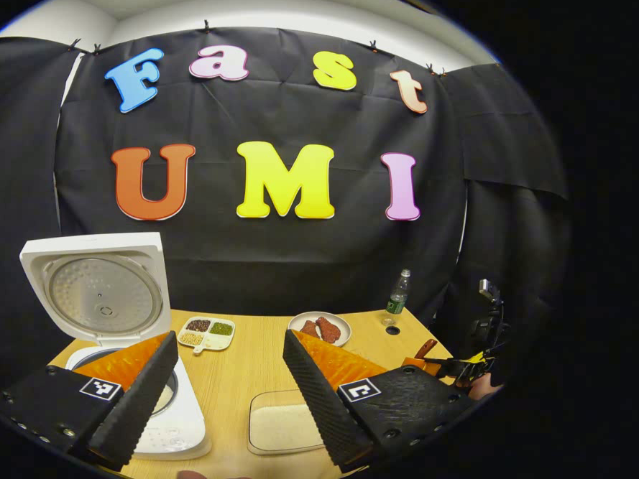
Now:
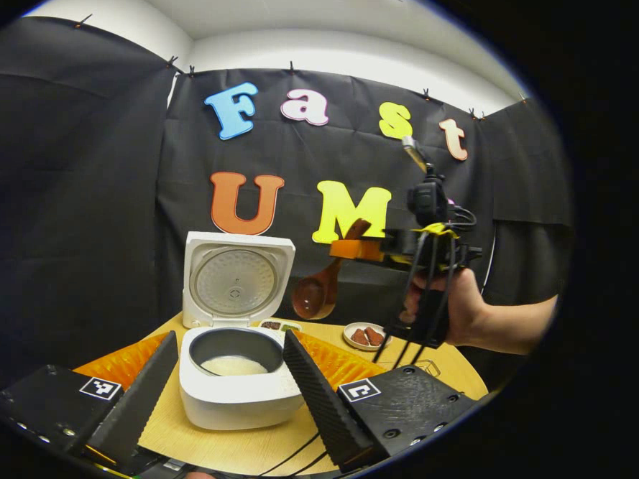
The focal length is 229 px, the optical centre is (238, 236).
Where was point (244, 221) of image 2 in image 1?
[152, 202]
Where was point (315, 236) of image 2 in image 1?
[240, 210]
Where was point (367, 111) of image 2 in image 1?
[298, 61]
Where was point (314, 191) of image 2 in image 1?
[234, 156]
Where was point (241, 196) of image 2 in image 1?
[146, 173]
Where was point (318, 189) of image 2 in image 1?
[238, 152]
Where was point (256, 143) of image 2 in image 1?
[162, 110]
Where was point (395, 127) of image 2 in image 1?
[334, 76]
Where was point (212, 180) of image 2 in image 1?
[113, 160]
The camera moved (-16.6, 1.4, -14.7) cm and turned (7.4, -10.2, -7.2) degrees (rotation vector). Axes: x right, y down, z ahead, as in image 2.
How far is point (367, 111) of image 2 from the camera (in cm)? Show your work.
Same point in image 1: (298, 61)
Lens distortion: too large to triangulate
Depth by eye ~ 77.9 cm
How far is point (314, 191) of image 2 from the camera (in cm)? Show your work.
Same point in image 1: (234, 156)
Lens distortion: too large to triangulate
Depth by eye ~ 87.9 cm
